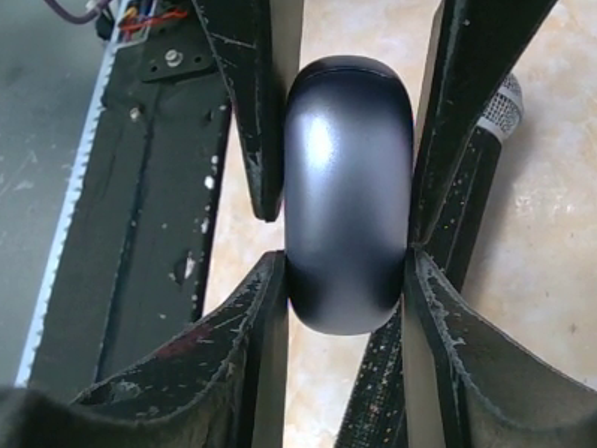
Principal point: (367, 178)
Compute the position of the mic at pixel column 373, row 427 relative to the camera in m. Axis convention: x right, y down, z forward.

(0.003, 0.120, 0.311)

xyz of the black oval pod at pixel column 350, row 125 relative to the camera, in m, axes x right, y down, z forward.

(-0.003, -0.010, 0.127)

